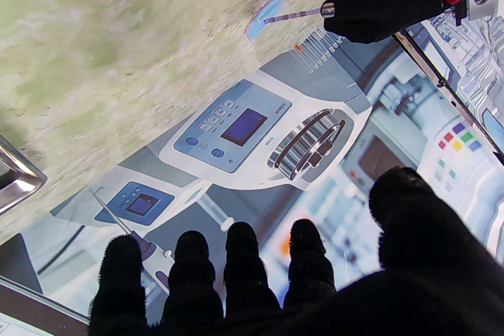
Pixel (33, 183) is 0.018 metres above the table.
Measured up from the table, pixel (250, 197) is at 0.245 metres.
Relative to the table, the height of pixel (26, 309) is 0.100 metres.
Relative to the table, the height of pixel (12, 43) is 0.000 metres.
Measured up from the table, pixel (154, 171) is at 0.048 metres.
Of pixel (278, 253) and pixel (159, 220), pixel (278, 253) is higher.
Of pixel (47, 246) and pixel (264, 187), pixel (264, 187) is higher.
